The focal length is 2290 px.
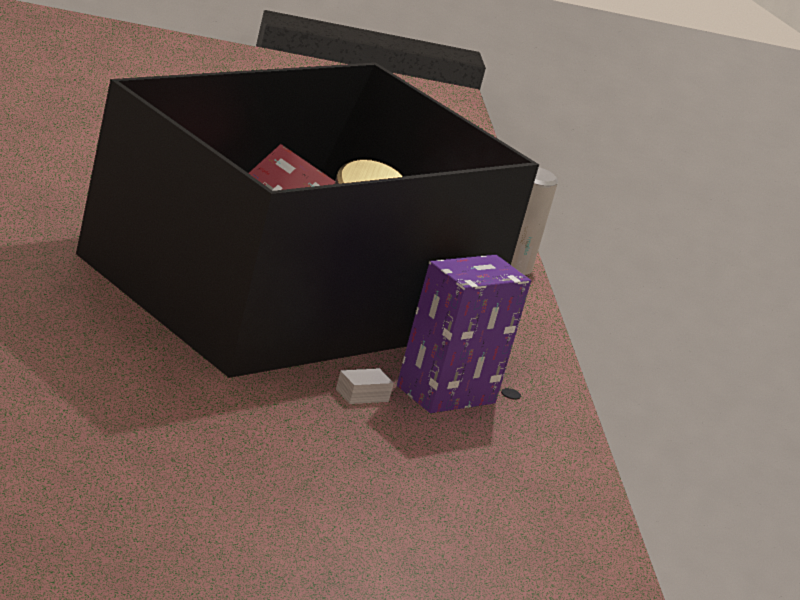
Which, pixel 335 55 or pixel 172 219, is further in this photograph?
pixel 335 55

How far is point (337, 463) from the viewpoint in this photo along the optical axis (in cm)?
234.9

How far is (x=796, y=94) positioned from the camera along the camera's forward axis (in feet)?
23.123

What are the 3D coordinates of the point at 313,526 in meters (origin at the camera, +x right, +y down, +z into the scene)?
(-0.084, 0.220, 2.225)

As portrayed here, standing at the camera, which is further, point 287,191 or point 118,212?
point 118,212

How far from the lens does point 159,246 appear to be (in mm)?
2526

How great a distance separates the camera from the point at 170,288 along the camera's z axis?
8.268 feet

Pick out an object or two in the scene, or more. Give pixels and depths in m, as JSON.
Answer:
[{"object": "block", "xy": [364, 386], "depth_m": 2.473}]

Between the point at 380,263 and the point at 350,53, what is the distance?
132.36 inches

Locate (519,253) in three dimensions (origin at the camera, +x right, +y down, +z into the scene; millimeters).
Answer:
(150, -58, 2877)

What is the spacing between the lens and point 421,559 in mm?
2217

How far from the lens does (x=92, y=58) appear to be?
323.6 centimetres

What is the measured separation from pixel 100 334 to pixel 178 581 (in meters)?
0.473

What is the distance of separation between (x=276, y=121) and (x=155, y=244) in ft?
0.968

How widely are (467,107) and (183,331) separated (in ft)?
3.374

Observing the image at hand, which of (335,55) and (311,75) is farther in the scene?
(335,55)

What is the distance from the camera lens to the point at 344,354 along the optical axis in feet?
8.432

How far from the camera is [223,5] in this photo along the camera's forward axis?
6505 millimetres
